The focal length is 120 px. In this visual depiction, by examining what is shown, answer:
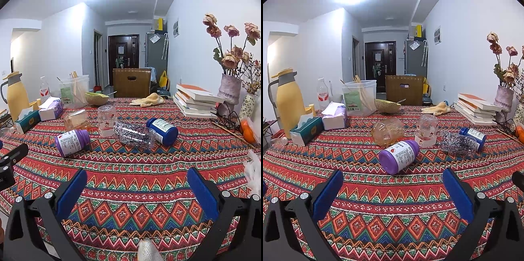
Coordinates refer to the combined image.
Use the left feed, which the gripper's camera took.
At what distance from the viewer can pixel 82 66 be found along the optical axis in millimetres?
2413

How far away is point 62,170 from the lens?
0.277 m

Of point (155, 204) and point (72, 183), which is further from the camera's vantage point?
point (155, 204)

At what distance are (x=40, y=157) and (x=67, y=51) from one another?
2.896 m

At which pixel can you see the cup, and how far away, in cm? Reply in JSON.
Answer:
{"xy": [107, 120], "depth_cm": 36.8}

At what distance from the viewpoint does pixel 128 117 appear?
535mm

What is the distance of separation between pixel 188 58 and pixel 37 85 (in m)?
3.535

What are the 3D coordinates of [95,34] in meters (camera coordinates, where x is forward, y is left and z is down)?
(2.792, 1.092, -2.872)

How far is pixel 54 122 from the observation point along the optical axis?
0.520 meters

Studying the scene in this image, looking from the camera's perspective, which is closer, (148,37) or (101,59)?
(148,37)

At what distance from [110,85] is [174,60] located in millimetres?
3106

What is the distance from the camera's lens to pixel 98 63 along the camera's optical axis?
3.431 metres

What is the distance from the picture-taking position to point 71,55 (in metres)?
2.227

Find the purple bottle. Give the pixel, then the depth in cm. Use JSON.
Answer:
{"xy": [73, 141], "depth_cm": 30.7}

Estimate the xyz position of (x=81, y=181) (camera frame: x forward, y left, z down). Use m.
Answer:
(0.100, 0.045, 0.046)

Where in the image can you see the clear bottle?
(134, 135)

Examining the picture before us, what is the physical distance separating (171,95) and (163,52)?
3.909 feet

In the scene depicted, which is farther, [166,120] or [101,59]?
[101,59]

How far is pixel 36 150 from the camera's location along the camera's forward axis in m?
0.342

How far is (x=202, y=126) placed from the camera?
0.459m
